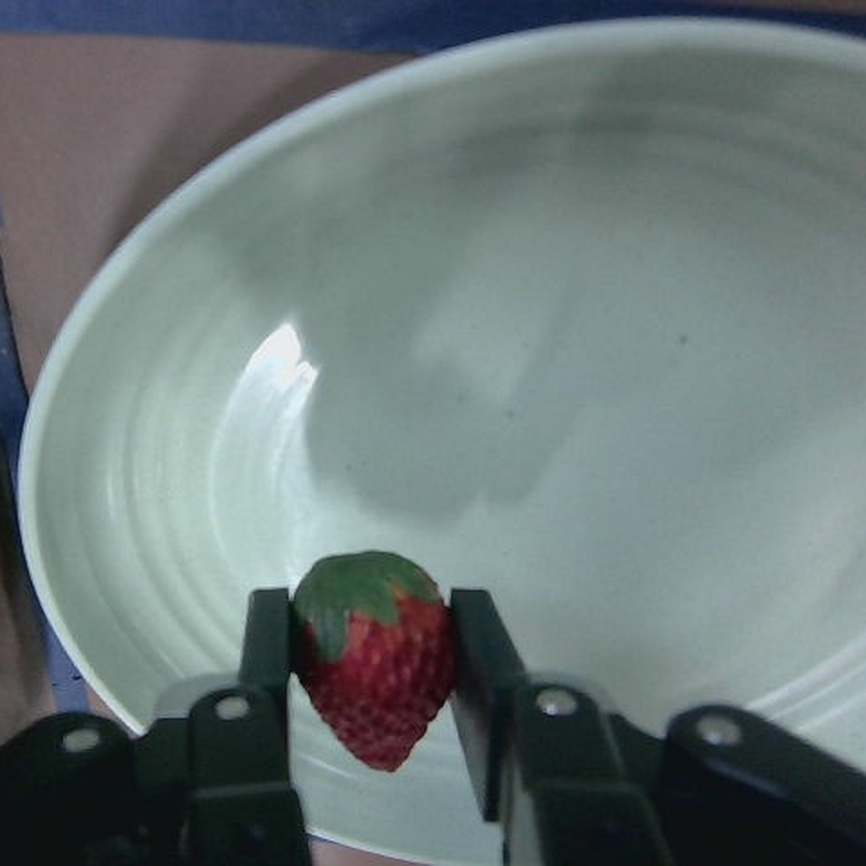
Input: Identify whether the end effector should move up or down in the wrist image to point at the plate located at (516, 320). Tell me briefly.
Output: Nudge it up.
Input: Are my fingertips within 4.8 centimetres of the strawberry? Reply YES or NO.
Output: YES
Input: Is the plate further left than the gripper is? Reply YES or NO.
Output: NO
